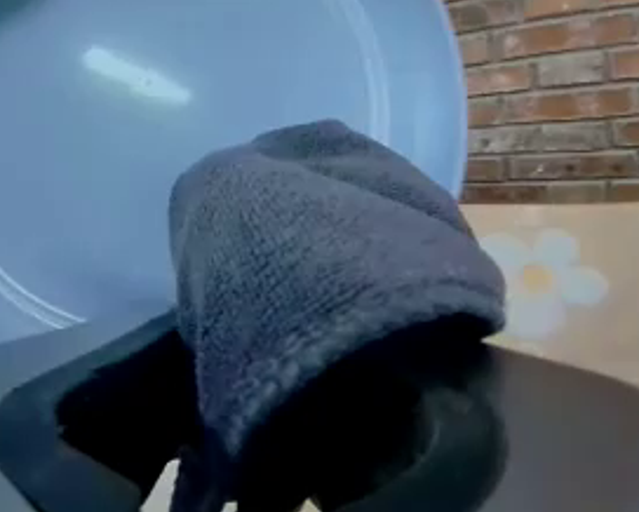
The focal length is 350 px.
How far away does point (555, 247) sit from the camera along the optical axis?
0.499 metres

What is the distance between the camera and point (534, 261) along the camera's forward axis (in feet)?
1.617

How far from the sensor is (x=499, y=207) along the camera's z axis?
1.991 feet

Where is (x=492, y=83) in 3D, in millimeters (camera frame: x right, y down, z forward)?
(336, -294, 595)

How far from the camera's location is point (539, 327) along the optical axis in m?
0.414

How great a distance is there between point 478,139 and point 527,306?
38.8cm

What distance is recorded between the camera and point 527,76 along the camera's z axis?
558 mm

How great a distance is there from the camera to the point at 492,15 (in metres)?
0.507

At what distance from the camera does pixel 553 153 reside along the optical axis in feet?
2.092

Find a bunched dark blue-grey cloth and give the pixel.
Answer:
[320,278]

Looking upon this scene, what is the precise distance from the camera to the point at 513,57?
545 mm

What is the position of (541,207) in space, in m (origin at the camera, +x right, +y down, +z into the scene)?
(0.370, -0.057, 0.572)
